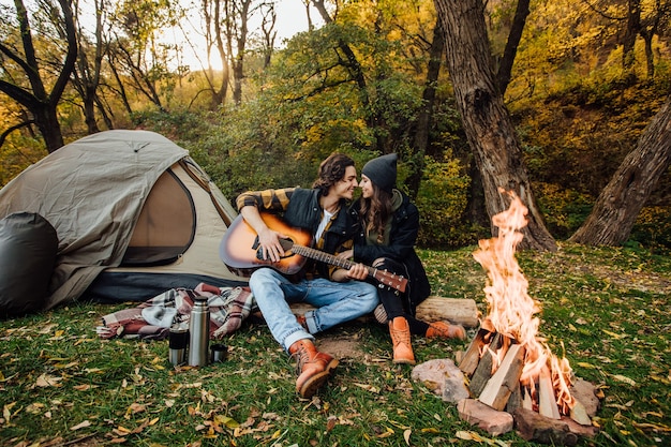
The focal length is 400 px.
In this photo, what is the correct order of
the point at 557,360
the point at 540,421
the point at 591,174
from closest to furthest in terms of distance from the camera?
the point at 540,421 → the point at 557,360 → the point at 591,174

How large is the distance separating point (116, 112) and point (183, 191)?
14.8 m

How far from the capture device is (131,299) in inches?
155

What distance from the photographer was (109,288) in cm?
390

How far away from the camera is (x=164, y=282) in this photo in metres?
3.98

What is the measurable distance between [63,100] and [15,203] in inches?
400

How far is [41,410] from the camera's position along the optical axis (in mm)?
2086

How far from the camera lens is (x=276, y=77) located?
807cm

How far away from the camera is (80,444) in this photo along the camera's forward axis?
1.87 meters

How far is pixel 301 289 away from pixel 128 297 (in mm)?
1929

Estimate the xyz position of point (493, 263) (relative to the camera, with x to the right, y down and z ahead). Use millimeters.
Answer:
(1083, 272, 2744)

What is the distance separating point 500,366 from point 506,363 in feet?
0.19

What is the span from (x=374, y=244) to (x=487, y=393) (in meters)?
1.37

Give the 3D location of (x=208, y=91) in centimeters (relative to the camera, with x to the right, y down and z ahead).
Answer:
(-551, -572, 1739)

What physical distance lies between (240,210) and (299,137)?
4.94 meters

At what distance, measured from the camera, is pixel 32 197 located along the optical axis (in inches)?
159

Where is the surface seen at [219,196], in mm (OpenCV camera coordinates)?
(-1422, -328, 4898)

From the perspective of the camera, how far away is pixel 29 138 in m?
11.7

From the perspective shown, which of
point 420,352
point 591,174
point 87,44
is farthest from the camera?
point 87,44

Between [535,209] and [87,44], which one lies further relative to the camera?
[87,44]

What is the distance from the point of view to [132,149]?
4492mm

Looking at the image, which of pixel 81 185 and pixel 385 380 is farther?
pixel 81 185

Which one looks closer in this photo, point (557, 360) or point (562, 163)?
point (557, 360)
